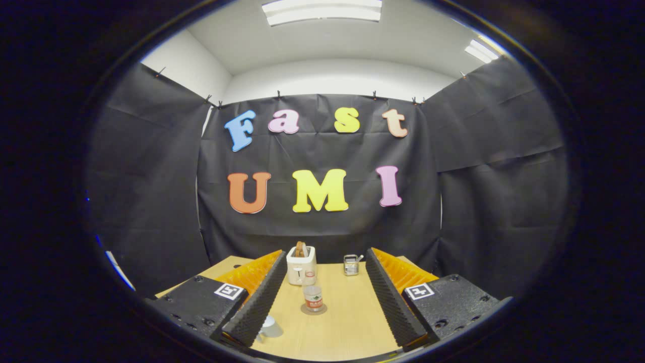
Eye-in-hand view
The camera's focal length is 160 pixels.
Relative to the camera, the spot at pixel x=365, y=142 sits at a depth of 110 centimetres.
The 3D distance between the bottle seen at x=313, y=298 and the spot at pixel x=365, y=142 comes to 107 centimetres.
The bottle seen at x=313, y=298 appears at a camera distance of 40 centimetres.
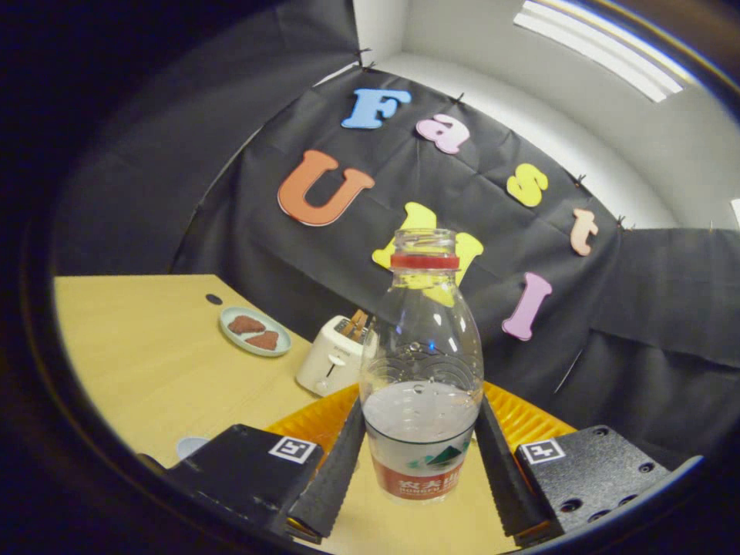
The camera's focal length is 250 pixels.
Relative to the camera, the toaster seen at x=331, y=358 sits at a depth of 48 centimetres.
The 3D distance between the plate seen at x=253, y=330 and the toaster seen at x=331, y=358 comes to 27 centimetres.
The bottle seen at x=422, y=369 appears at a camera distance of 9 centimetres.
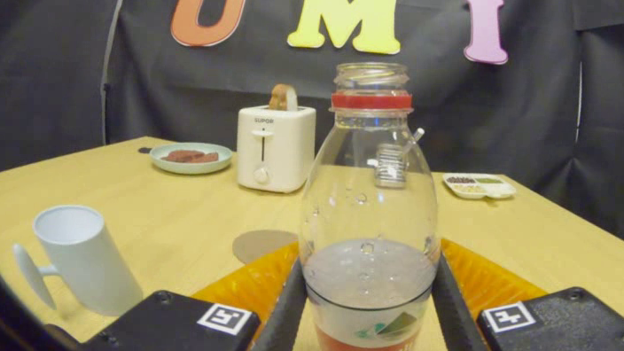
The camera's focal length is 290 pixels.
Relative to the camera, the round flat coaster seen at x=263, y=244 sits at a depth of 34 centimetres.
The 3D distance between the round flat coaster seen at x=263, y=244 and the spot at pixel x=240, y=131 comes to 26 centimetres.
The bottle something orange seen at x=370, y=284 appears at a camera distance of 10 centimetres.
